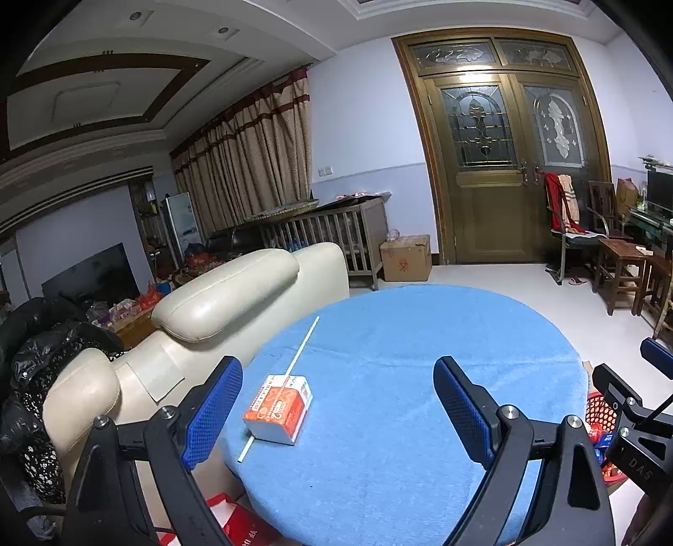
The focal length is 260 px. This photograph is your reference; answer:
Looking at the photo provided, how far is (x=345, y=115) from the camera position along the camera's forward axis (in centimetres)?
250.8

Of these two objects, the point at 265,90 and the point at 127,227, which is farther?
the point at 127,227

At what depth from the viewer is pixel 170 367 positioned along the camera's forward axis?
52.0 centimetres

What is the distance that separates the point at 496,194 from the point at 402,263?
1.322m

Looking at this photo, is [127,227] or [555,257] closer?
[555,257]

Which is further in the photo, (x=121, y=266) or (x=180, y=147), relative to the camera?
(x=180, y=147)

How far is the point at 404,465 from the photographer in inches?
13.34

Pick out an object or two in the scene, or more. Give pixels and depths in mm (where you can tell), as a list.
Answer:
- cream sofa [218, 302]: 638 mm
- round blue table [421, 378]: 523 mm
- long white straw [299, 351]: 720 mm
- red basket [599, 416]

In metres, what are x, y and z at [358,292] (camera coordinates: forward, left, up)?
(2.466, -0.220, -0.051)

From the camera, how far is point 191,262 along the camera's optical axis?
336.2 cm

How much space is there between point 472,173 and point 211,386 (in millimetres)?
2905

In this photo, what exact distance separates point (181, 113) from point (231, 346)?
3.945 metres

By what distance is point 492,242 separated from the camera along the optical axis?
2.465m

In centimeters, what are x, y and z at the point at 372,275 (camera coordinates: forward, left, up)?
(245.9, -34.9, 11.0)

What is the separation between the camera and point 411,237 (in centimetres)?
269.7

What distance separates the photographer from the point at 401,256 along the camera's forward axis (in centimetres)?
247.2

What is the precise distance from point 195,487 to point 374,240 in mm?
2520

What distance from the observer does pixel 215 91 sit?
2.431 metres
